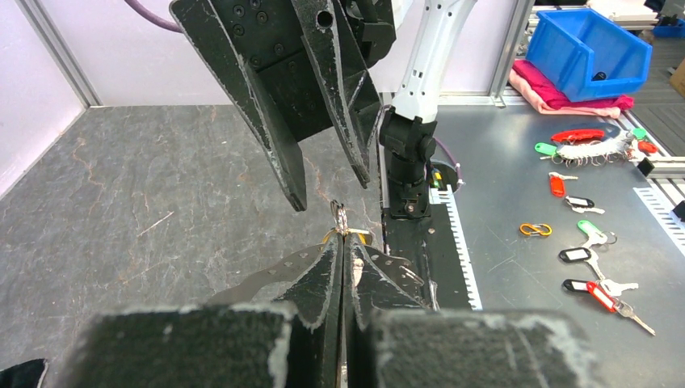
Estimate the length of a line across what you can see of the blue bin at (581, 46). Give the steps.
True size ≈ 26.0 cm
Edges: (537, 27), (637, 90)
Size in the image = √((637 − 537)² + (90 − 27)²) = 118 px
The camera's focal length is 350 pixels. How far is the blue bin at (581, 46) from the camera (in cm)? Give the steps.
Depth = focal length × true size / size in the image = 350 × 26.0 / 118 = 77.1 cm
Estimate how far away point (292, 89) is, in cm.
20.6
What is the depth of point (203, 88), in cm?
87.0
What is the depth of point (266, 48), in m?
0.19
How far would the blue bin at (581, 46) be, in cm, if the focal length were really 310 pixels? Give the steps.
Depth = focal length × true size / size in the image = 310 × 26.0 / 118 = 68.3 cm
